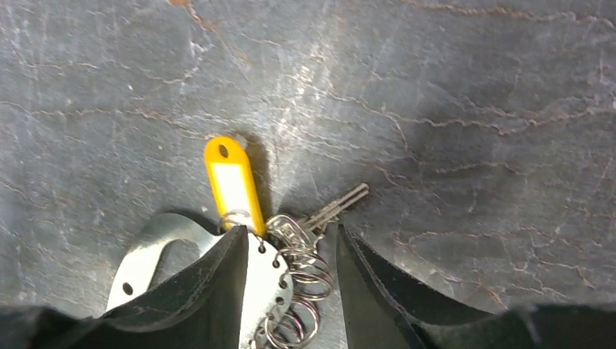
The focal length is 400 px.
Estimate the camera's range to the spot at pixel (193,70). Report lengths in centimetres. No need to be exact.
approx. 16 centimetres
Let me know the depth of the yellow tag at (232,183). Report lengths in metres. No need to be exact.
approx. 0.16 metres
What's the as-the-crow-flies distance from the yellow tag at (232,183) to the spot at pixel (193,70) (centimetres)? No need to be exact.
approx. 5 centimetres
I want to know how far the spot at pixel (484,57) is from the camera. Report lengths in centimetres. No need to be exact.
approx. 13 centimetres
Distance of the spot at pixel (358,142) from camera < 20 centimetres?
yep
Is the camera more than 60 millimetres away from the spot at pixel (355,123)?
yep
